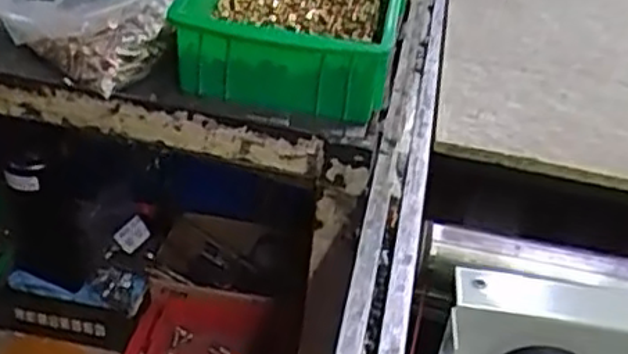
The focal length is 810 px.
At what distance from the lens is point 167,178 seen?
1.14 m

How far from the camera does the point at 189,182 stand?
1126 millimetres

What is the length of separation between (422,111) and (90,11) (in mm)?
289

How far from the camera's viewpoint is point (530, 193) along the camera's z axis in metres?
0.73

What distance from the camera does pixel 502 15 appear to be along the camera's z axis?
2.777ft

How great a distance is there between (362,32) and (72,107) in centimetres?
24.8

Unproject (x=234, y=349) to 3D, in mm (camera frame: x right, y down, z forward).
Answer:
(-88, 190, 907)

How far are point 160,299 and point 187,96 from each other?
1.185ft

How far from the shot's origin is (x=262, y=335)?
2.952ft

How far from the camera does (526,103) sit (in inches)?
27.67

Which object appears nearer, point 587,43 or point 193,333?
point 587,43

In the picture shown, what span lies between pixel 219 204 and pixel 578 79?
0.55m

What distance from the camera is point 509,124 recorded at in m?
0.68

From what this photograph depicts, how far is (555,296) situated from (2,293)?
732mm

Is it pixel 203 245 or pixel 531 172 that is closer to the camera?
pixel 531 172

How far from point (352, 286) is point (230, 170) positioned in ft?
1.91

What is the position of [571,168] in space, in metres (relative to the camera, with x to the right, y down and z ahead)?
(0.197, -0.007, 0.637)

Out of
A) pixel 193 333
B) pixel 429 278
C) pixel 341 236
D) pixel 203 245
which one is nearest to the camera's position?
pixel 429 278

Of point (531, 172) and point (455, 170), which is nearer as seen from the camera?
point (531, 172)

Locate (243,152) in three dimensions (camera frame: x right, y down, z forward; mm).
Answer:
(-56, -20, 646)

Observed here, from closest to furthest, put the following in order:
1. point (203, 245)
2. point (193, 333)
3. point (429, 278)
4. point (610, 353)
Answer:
point (610, 353) < point (429, 278) < point (193, 333) < point (203, 245)

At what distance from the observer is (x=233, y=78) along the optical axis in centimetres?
65.8

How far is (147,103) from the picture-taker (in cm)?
63.7
